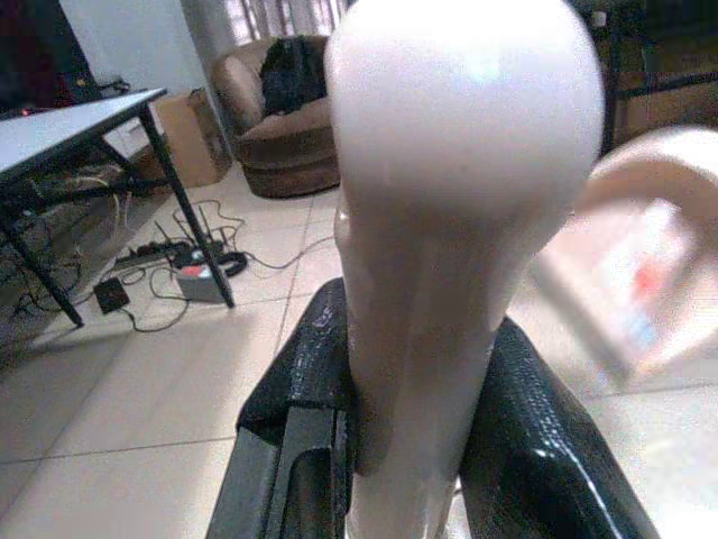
Pixel (x=493, y=374) — depth in inches? Answer: around 2.5 inches
which of pixel (x=478, y=420) and pixel (x=86, y=131) does the camera see from farther away Answer: pixel (x=86, y=131)
What depth would a depth sensor at the camera report for pixel (x=426, y=366) in inches? Answer: around 2.3 inches
How far is pixel (x=417, y=514) from where the picture was taken in inches? Answer: around 3.2 inches
Estimate the camera's range to pixel (x=523, y=418). [inches] Answer: around 2.3 inches
how far pixel (x=478, y=420) from pixel (x=426, y=366)
[inches] Answer: around 0.5 inches
What's the distance to pixel (x=515, y=386) from the camera position in inches? Answer: around 2.4 inches
Please give distance of pixel (x=417, y=514) from pixel (x=515, y=386). [inches] Answer: around 1.4 inches
